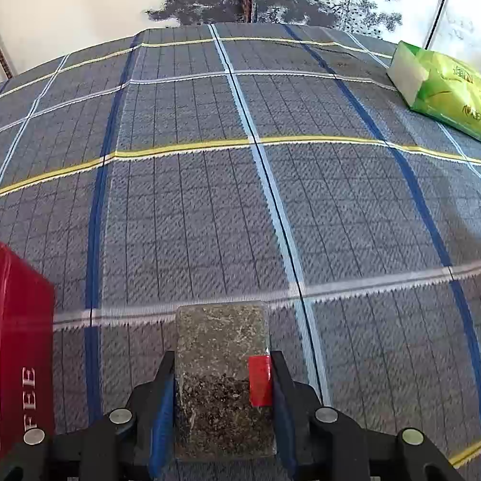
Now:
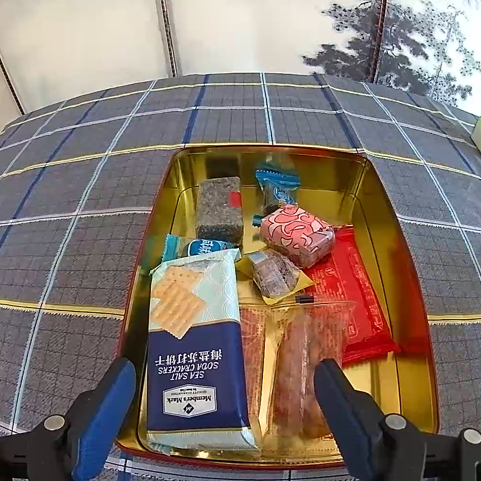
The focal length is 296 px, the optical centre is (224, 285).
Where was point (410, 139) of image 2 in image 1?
[245, 97]
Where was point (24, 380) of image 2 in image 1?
out of view
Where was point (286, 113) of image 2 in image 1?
[44, 120]
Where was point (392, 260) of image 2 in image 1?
hidden
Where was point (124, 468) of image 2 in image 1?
out of view
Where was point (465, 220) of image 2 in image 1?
[324, 269]
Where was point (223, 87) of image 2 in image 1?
[10, 97]
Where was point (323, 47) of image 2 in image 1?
out of view
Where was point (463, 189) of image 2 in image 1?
[341, 183]
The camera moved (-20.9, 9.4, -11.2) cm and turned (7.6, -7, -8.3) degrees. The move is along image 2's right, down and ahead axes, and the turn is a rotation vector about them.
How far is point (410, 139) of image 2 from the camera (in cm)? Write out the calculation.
In image 1: (245, 97)
Lens distortion: too large to triangulate
Estimated depth ≈ 32.9 cm
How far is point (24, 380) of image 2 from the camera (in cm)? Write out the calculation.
In image 1: out of view, so can't triangulate
Estimated depth ≈ 18.9 cm
